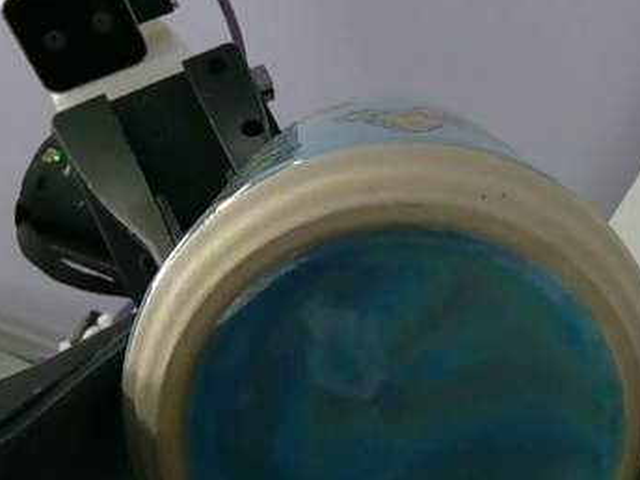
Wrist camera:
Point x=317, y=106 is at a depth of 29 inches.
Measured from the camera, point x=451, y=82 is 28 inches away.
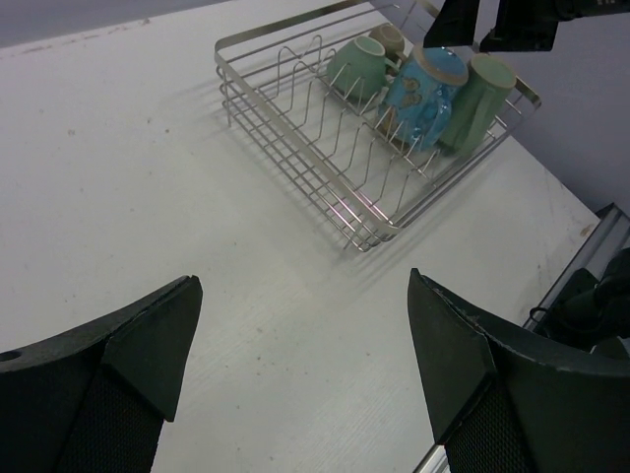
Point x=302, y=122 is at a depth of 22 inches.
Measured from the camera, point x=73, y=277 is 15 inches away.
